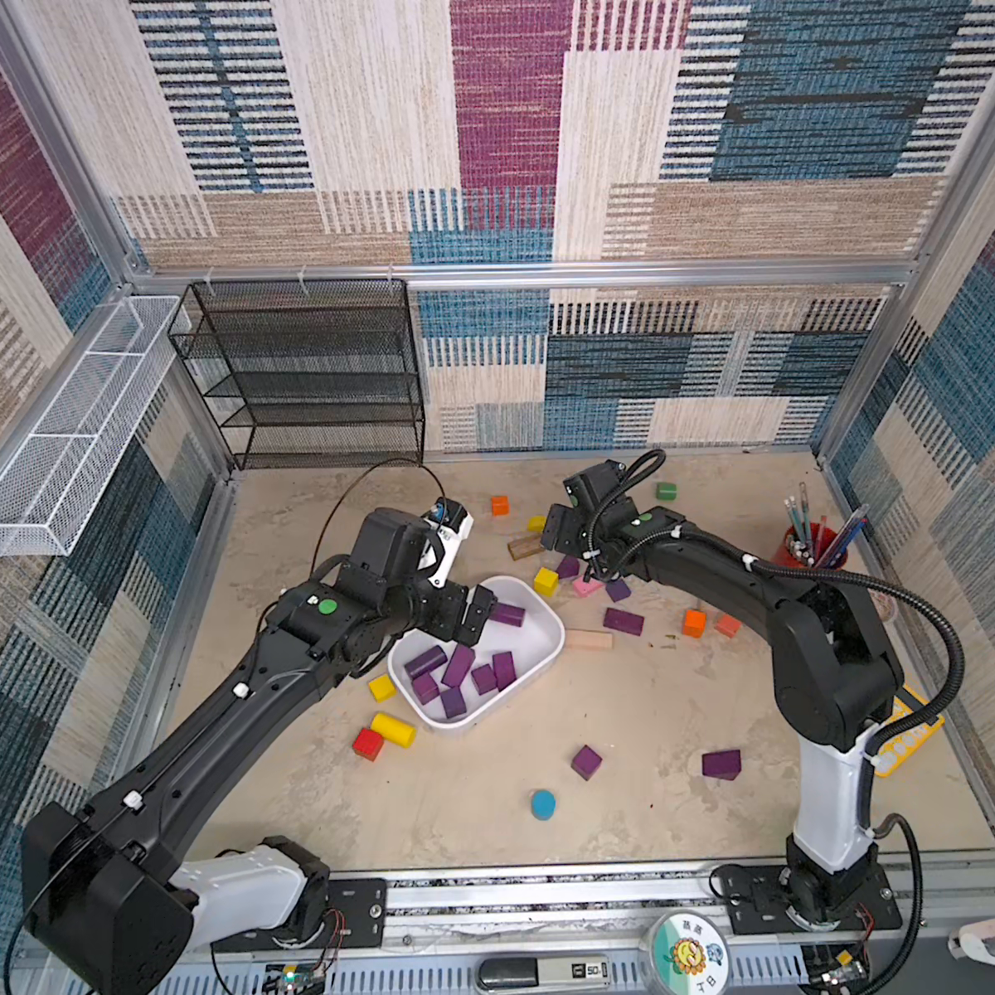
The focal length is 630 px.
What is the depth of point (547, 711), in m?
0.92
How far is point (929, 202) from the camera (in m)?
0.90
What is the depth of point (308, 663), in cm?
50.1
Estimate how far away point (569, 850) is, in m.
0.80
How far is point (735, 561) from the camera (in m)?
0.61
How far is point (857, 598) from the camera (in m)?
0.54
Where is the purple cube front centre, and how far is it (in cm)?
(586, 762), 84.5 cm
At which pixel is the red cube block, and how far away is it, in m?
(368, 743), 0.871 m
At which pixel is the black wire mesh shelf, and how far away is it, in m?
(266, 354), 1.080 m
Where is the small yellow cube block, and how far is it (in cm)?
(384, 690), 88.0 cm
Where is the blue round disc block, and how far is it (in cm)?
(543, 803), 81.5 cm
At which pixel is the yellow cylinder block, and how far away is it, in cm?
(403, 734), 87.2 cm
